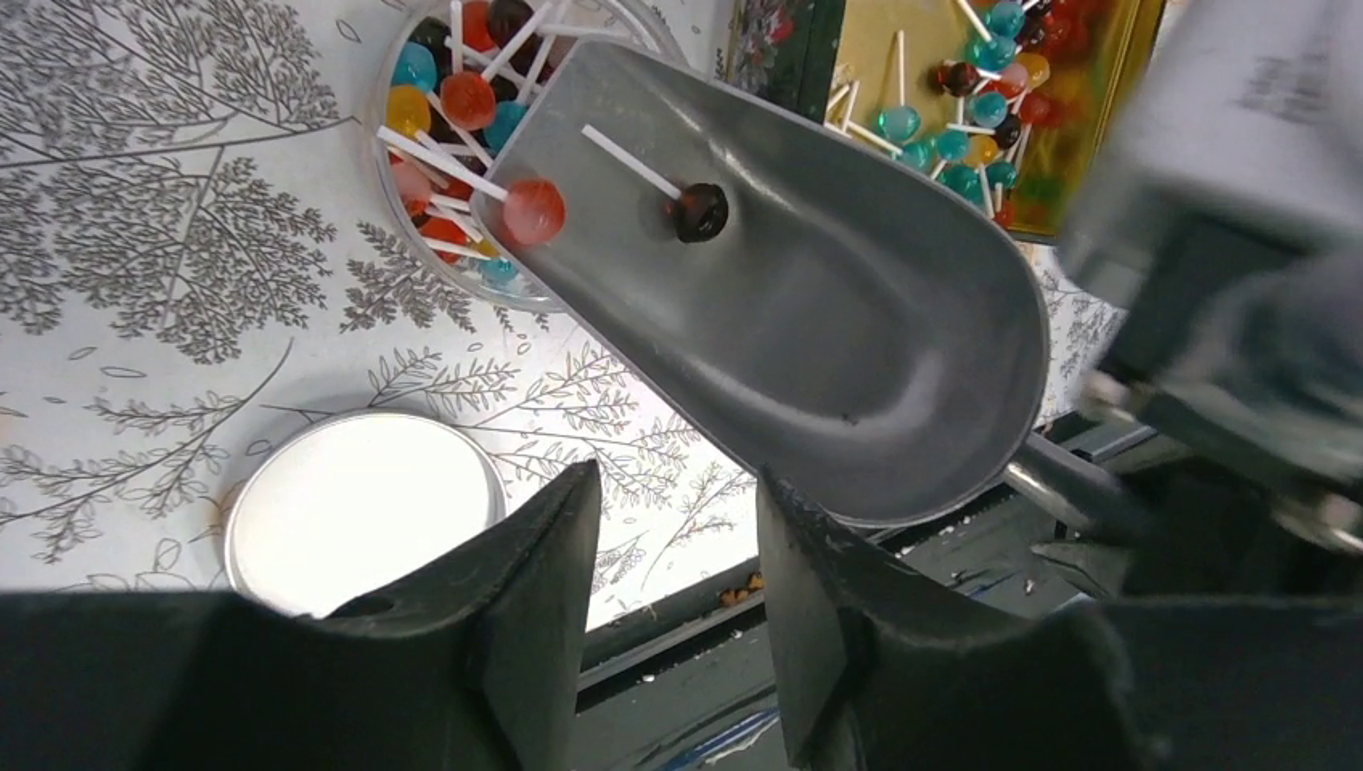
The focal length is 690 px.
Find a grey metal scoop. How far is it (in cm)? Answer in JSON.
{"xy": [834, 333], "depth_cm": 19.1}
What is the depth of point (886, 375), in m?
0.190
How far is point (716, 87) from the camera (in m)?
0.171
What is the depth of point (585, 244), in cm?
18.2
